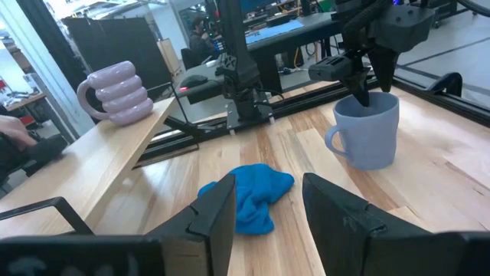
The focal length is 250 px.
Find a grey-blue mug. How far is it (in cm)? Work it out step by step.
Location: (366, 126)
Edges: (333, 127), (396, 133)
Size in pixels = √((396 - 333)² + (133 - 127)²) = 63 px
Physical size ≈ 8.7 cm
Distance = focal length × physical size / size in pixels = 250 × 8.7 / 63 = 34.5 cm
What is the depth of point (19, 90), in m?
3.66
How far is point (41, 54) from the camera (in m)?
3.49
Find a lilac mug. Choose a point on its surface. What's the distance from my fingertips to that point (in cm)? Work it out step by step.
Where the fingertips would meet: pixel (269, 181), depth ≈ 10.9 cm
Lilac mug: pixel (115, 81), depth ≈ 44.2 cm
Forward = object depth - fingertip depth = 44.2 - 10.9 = 33.3 cm
Right of the fingertips ≈ -24.4 cm
Down from the fingertips ≈ -12.1 cm
Straight-line distance = √(forward² + right² + down²) = √(33.3² + (-24.4)² + (-12.1)²) = 43.0 cm
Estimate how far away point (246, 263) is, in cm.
30.9
